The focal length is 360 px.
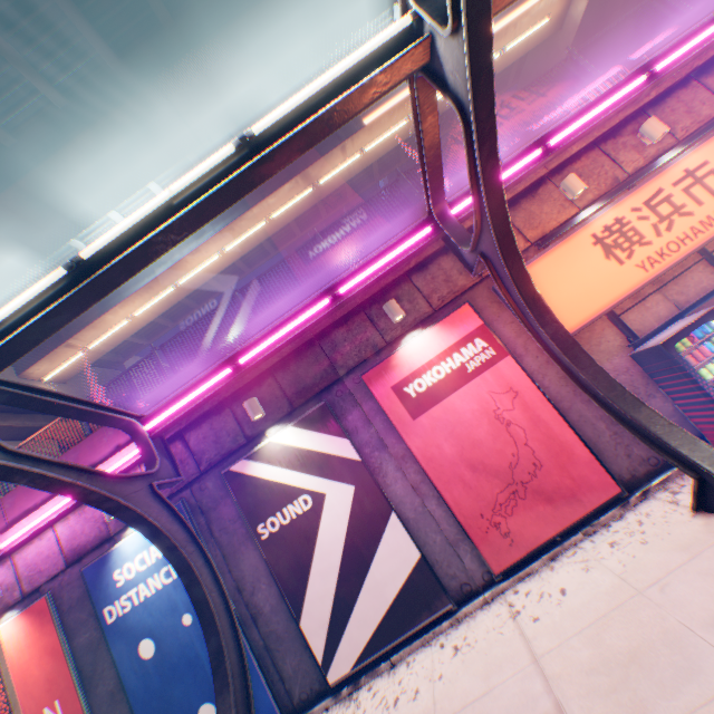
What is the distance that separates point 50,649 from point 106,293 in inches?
320

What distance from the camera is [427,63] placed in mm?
4156

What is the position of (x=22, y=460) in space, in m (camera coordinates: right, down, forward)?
(-4.30, 1.33, 4.59)

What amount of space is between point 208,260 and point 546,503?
49.1 feet

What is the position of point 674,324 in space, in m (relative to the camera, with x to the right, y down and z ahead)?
(5.70, -0.59, 6.41)

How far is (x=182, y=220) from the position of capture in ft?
13.2

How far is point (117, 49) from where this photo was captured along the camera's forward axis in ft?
31.2

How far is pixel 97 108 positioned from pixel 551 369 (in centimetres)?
1278

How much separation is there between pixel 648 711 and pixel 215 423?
751cm

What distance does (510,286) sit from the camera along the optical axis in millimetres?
5863

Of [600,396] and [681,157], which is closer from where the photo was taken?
[600,396]

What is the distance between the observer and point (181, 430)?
7.82 meters

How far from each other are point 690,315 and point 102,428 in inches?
492

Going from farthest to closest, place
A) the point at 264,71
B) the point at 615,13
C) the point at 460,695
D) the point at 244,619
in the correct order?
the point at 615,13, the point at 264,71, the point at 244,619, the point at 460,695

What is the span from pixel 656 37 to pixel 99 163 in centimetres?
1406

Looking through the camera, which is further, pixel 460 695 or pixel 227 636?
pixel 227 636

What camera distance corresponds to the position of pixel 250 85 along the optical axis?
1054 centimetres

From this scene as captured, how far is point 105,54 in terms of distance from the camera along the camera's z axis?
9172 mm

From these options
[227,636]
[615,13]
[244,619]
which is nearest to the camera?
[227,636]

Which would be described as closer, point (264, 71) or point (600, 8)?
point (264, 71)

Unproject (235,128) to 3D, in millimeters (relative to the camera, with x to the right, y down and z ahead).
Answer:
(-4294, -8093, 12664)

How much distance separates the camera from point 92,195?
10.6m

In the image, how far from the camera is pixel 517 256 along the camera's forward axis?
17.8 ft
